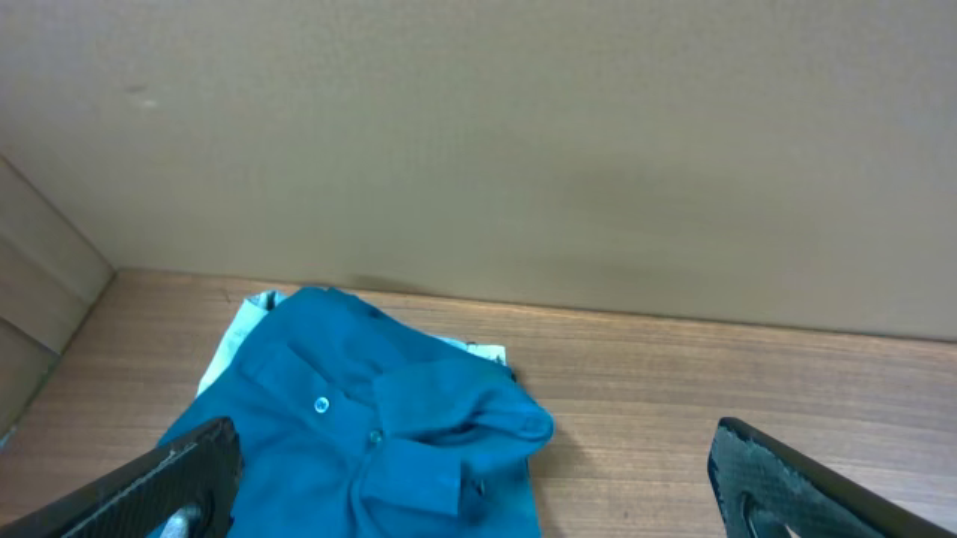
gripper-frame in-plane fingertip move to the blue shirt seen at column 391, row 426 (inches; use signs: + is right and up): -2.4, -7.0
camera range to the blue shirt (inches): 13.5
